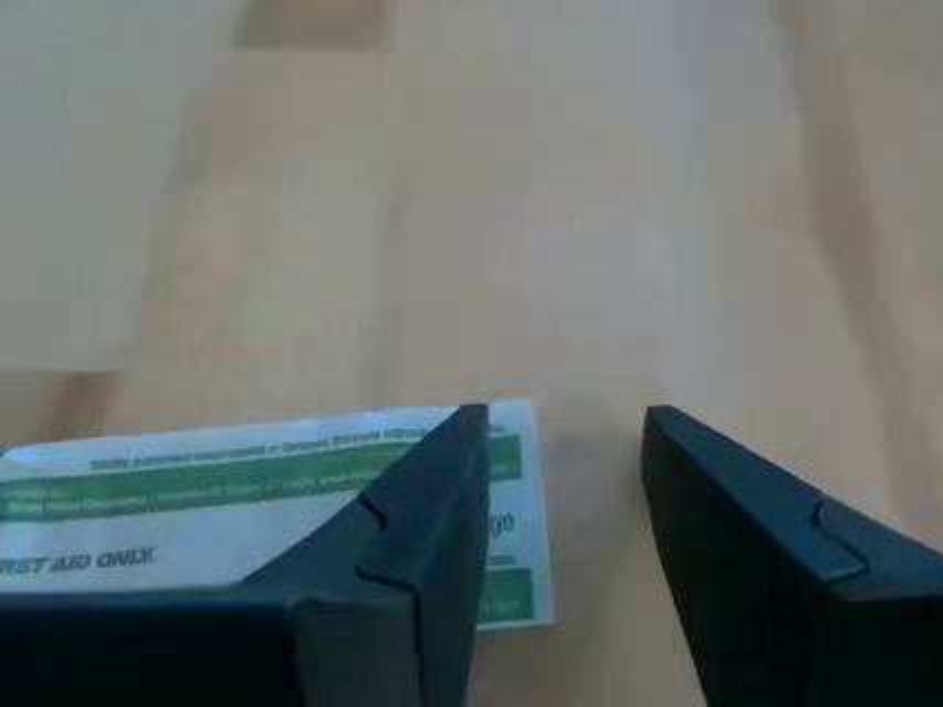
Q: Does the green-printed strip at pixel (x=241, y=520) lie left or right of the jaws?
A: left
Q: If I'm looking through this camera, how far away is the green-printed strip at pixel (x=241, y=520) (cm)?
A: 9.7
